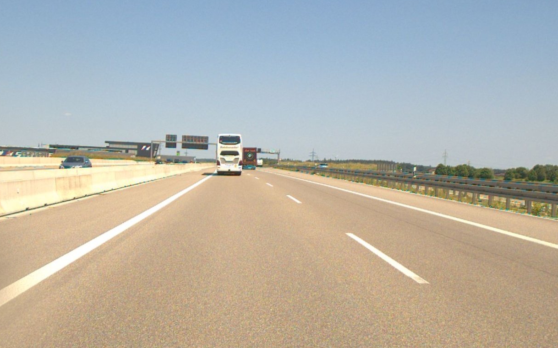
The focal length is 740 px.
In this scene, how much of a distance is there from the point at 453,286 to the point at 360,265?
1917 mm

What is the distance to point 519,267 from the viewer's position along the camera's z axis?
36.8 feet

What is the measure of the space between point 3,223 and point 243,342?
12.0 metres

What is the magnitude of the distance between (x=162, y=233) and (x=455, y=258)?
595 centimetres

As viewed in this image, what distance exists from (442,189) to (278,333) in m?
34.6

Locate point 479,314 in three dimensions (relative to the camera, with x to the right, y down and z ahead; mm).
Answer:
(2015, 1355, 7569)

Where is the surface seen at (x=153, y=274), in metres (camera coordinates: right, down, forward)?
(-1.65, 1.26, 9.68)

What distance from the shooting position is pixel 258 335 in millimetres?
6483

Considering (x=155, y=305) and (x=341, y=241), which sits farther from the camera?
(x=341, y=241)

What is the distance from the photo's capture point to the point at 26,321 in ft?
22.6

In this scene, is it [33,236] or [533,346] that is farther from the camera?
[33,236]

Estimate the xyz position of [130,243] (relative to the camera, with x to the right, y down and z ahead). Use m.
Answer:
(-2.67, 1.19, 13.27)

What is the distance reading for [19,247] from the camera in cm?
1241

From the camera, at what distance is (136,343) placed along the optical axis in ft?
20.0

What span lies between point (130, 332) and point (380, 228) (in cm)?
1134

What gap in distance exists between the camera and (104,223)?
17.3 m

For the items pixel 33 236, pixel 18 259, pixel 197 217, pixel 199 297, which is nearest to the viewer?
pixel 199 297

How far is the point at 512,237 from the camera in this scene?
52.1 ft

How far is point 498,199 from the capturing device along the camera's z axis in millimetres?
30334

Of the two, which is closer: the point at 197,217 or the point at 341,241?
the point at 341,241

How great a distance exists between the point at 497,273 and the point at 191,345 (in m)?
5.93

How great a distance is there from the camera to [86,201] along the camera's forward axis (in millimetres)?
25292

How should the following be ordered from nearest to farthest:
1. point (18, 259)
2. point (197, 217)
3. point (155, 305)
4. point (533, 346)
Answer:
point (533, 346), point (155, 305), point (18, 259), point (197, 217)
